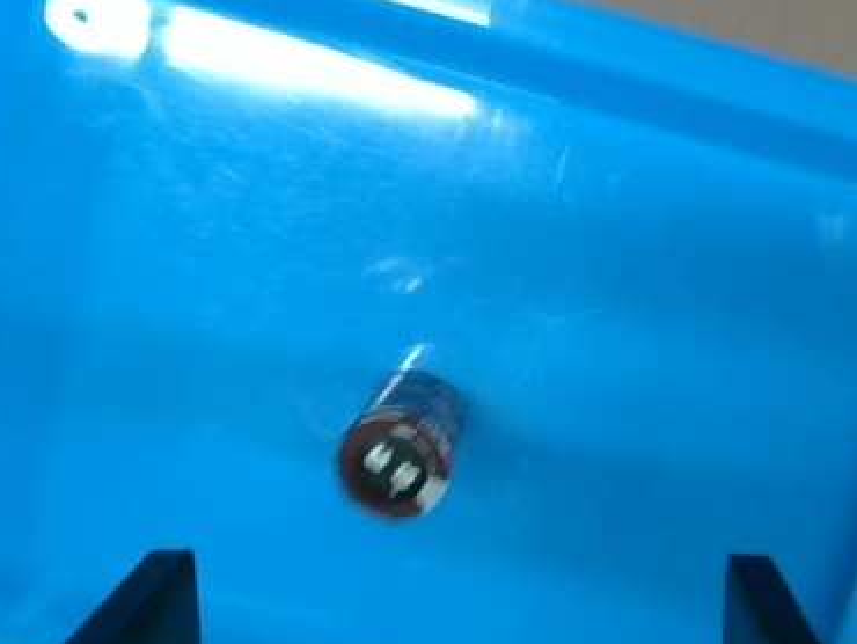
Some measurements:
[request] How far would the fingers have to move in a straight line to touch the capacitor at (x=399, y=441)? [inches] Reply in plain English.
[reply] Distance from the claw tips to the capacitor at (x=399, y=441) is estimated at 2.9 inches.
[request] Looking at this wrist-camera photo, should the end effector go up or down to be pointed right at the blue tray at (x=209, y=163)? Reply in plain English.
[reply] To point right at the blue tray at (x=209, y=163), the image-frame shift for the gripper is up.
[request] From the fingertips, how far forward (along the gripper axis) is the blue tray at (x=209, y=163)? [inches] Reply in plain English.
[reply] Depth-wise, along the approach, the blue tray at (x=209, y=163) lies in front of the fingers by 4.3 inches.
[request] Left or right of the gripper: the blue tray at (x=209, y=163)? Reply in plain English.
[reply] Relative to the end effector, the blue tray at (x=209, y=163) falls on the left.
